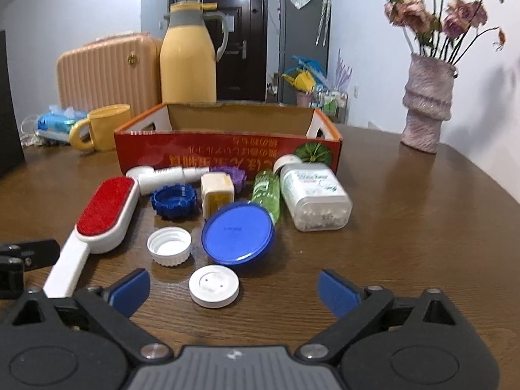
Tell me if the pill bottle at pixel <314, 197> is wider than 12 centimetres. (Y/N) N
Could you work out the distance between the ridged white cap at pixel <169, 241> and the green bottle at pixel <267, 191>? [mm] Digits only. 117
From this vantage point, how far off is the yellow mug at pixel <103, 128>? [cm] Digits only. 47.3
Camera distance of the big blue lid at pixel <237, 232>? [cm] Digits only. 24.0
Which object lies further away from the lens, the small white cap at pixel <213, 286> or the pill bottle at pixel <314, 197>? pill bottle
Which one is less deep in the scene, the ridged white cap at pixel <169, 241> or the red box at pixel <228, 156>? ridged white cap
